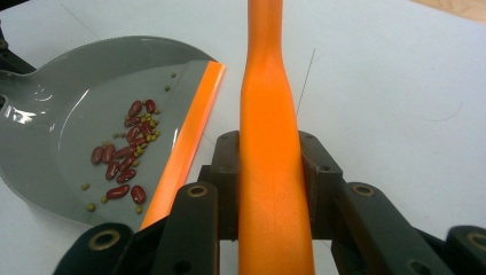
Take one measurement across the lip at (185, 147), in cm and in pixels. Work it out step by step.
True size ≈ 1.9 cm
Opposite edges: (175, 143), (195, 152)
Apparent size = √((195 - 175)² + (152 - 143)²) = 22 px
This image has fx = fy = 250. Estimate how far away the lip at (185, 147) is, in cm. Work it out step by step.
Distance = focal length · true size / apparent size = 250 · 1.9 / 22 = 21.6 cm
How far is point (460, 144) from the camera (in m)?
0.19
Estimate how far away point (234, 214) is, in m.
0.08
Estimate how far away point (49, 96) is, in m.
0.24
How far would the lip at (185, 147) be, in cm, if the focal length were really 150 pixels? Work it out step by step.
Distance = focal length · true size / apparent size = 150 · 1.9 / 22 = 13.0 cm
